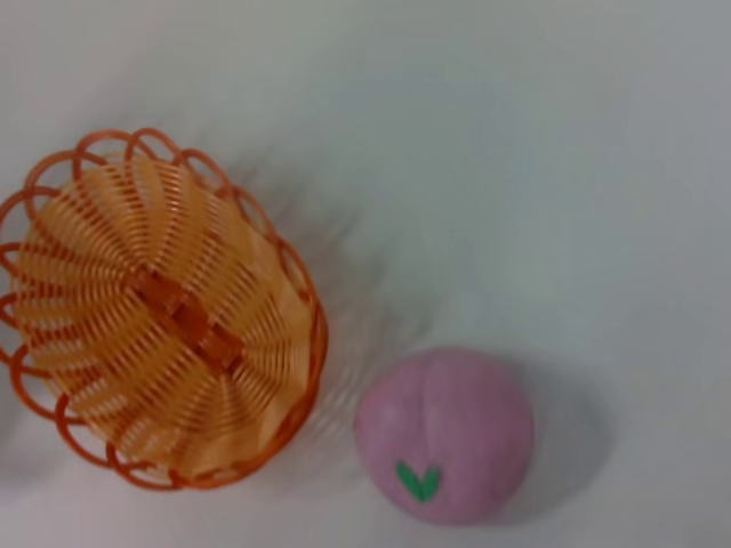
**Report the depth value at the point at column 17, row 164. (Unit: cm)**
around 38.2 cm

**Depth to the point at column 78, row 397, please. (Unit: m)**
around 0.291 m

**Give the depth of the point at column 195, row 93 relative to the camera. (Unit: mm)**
around 366 mm

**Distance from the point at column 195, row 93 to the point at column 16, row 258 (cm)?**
around 12.2 cm

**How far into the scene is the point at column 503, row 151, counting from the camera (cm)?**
around 30.7 cm

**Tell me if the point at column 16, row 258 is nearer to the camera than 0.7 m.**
yes

